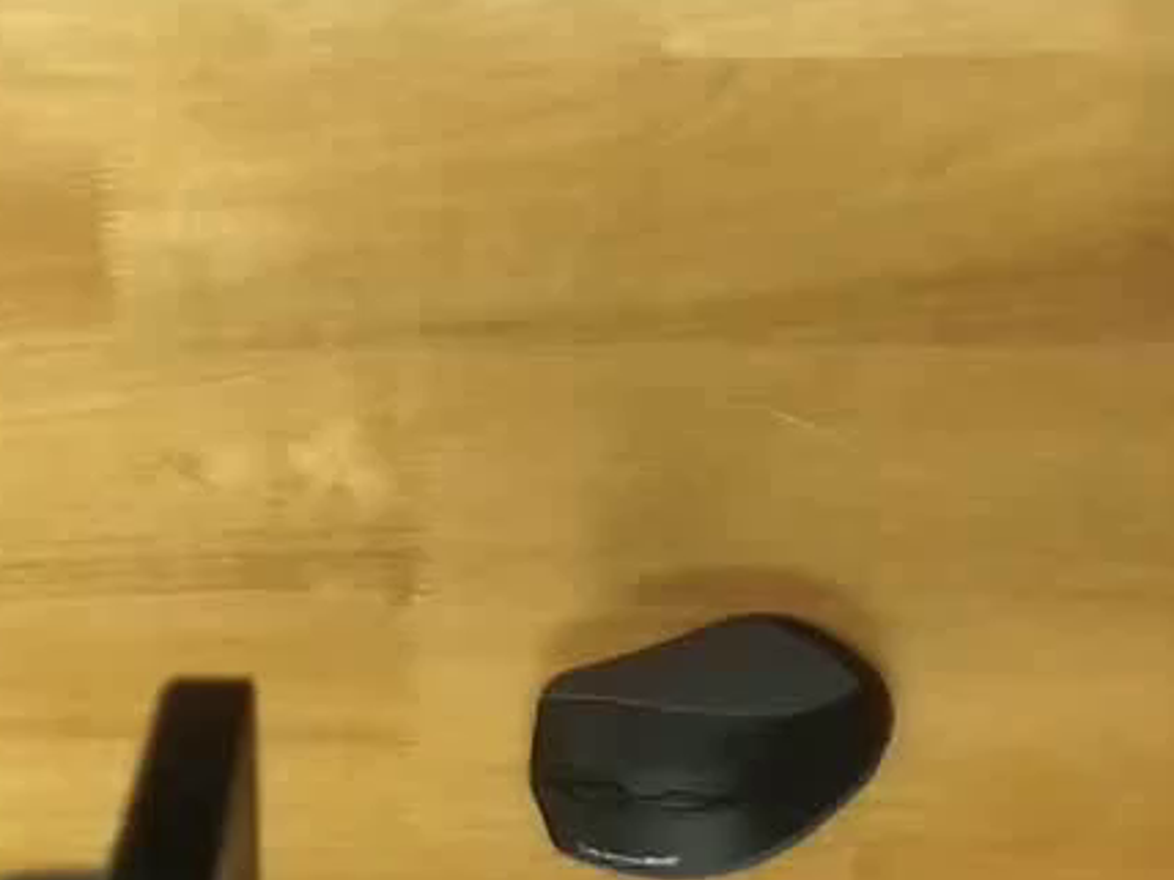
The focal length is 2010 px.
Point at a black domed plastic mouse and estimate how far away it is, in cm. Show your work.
Pixel: (709, 741)
Edge pixels: (539, 808), (888, 692)
Size in the image = sqrt((888 - 539)^2 + (808 - 692)^2) = 368 px
Real size: about 10.4 cm
Depth = focal length * real size / size in the image = 2010 * 10.4 / 368 = 56.8 cm
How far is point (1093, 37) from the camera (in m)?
0.517
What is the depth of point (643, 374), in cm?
55.1
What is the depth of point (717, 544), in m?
0.569
